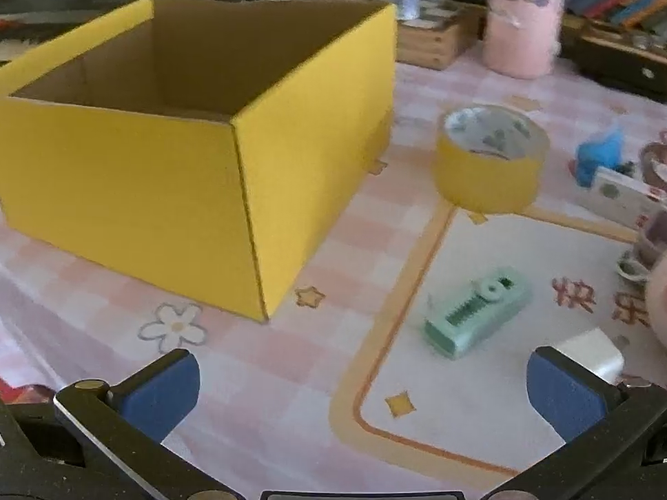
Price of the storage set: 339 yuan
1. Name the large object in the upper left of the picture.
It is an open yellow box.
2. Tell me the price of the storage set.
The storage set costs 339 yuan.
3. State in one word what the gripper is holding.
Nothing
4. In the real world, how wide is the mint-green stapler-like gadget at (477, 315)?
2.9 centimeters
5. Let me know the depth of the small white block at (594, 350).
22.0 centimeters
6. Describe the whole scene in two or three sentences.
A table is covered with a pink and white checked cloth decorated with flowers and stars. An open yellow box stands on the left, with a roll of tape, a mint-green gadget and several small items to the right. The two jaws of a gripper with blue pads reach in from the bottom corners.
